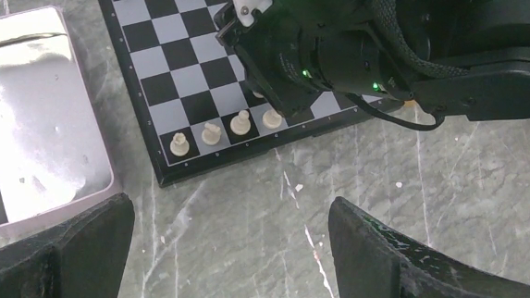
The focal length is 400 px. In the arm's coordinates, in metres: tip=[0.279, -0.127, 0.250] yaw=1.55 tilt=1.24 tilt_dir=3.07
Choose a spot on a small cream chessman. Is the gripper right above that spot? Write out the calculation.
Small cream chessman: at (240, 123)
Going straight down, the gripper lands at: (197, 259)
Gap right in the image ≈ 0.033 m
Gap up in the image ≈ 0.128 m
Image right, in the arm's axes = (cos(yaw), sin(yaw)) = (cos(1.55), sin(1.55)) = (0.021, 1.000)
Image up, in the arm's axes = (-sin(yaw), cos(yaw)) = (-1.000, 0.021)
Move = gap right × image right + gap up × image up = 0.033 × (0.021, 1.000) + 0.128 × (-1.000, 0.021) = (-0.127, 0.036) m
New position = tip + move = (0.279, -0.127) + (-0.127, 0.036) = (0.152, -0.091) m
Length of the move = √((-0.127)² + 0.036²) = 0.132 m
Lined up (within 0.02 m)? 0.132 ≥ 0.02, so no
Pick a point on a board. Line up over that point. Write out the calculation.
Board: at (182, 72)
Going straight down, the gripper lands at: (197, 259)
Gap right in the image ≈ -0.026 m
Gap up in the image ≈ 0.185 m
Image right, in the arm's axes = (cos(yaw), sin(yaw)) = (cos(1.55), sin(1.55)) = (0.021, 1.000)
Image up, in the arm's axes = (-sin(yaw), cos(yaw)) = (-1.000, 0.021)
Move = gap right × image right + gap up × image up = -0.026 × (0.021, 1.000) + 0.185 × (-1.000, 0.021) = (-0.186, -0.022) m
New position = tip + move = (0.279, -0.127) + (-0.186, -0.022) = (0.093, -0.149) m
Length of the move = √((-0.186)² + (-0.022)²) = 0.187 m
Lined up before the move (within 0.02 m)? 0.187 ≥ 0.02, so no
